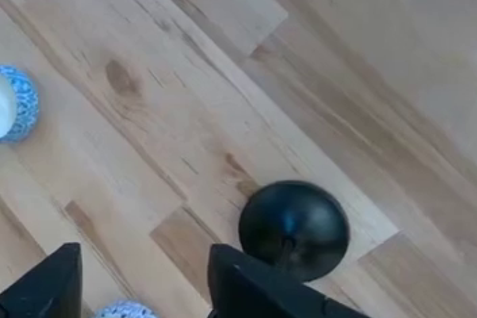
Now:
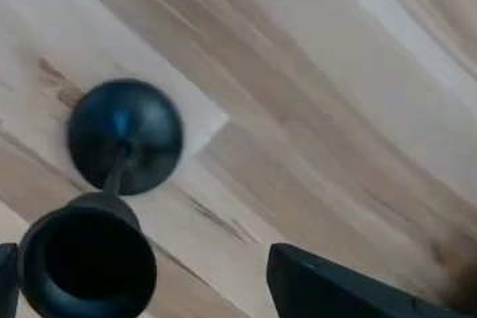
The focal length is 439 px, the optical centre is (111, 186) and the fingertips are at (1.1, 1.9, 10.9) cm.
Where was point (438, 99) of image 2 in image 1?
out of view
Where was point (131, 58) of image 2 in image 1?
[308, 165]
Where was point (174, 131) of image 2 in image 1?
[340, 234]
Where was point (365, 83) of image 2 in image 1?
out of view
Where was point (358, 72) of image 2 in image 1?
out of view
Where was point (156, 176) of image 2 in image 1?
[317, 271]
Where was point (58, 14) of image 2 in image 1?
[249, 121]
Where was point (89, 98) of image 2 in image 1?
[264, 192]
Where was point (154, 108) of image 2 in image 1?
[322, 211]
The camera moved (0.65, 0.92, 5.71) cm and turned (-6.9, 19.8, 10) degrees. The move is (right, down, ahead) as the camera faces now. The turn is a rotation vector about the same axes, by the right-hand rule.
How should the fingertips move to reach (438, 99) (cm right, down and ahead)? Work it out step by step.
Same point in image 1: out of view, so can't triangulate
Estimated depth: about 24.8 cm
Right of the camera: about 18.7 cm
Down from the camera: about -5.0 cm
Offset = (right, down, depth) - fingertips = (18.7, -5.0, 24.8) - (1.1, 1.9, 10.9) = (17.6, -6.9, 13.9) cm
Between the fingers? no
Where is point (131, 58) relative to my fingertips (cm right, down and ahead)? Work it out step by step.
Same point in image 1: (308, 165)
Lens distortion: small
Corrected for the turn = (308, 165) rotated by (6.9, -19.8, -10) degrees = (136, 96)
Shift in y = 96 - 58 = 38 px
Pixels from centre = 96 - 186 = -90 px
Depth = (focal length * move down - pixels from centre * move ahead) / shift = (439 * 0.92 - (-90) * 5.71) / 38 = (403.88 - (-513.9)) / 38 = 917.78 / 38 = 24.2 cm
Right of the camera = (x - centre x) * depth / focal length = (131 - 111) * 24.2 / 439 = 1.1 cm
Down from the camera = (y - centre y) * depth / focal length = (58 - 186) * 24.2 / 439 = -7.1 cm
Offset = (right, down, depth) - fingertips = (1.1, -7.1, 24.2) - (1.1, 1.9, 10.9) = (0.0, -9.0, 13.3) cm
Between the fingers? no
